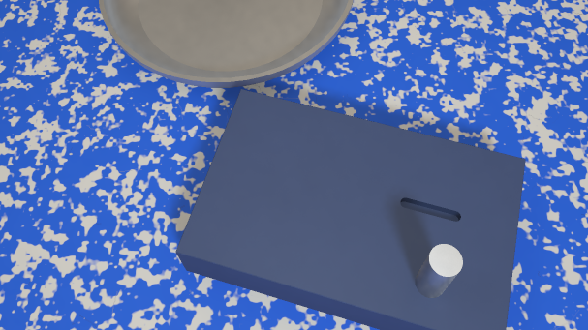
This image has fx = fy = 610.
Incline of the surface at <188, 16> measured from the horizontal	0 degrees
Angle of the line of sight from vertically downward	25 degrees
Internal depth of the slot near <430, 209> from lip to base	0.3 inches
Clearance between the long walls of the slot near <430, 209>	0.3 inches
